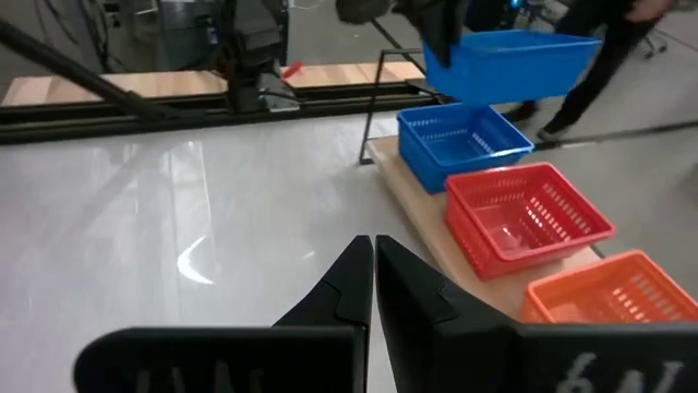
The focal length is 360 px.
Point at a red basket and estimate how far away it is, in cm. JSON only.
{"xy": [521, 219], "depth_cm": 46.3}
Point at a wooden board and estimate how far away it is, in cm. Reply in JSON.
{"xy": [500, 290], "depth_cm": 37.7}
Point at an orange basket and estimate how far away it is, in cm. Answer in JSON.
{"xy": [618, 290], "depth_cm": 37.8}
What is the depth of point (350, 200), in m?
0.50
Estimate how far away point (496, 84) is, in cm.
34.6
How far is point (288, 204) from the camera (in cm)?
47.7
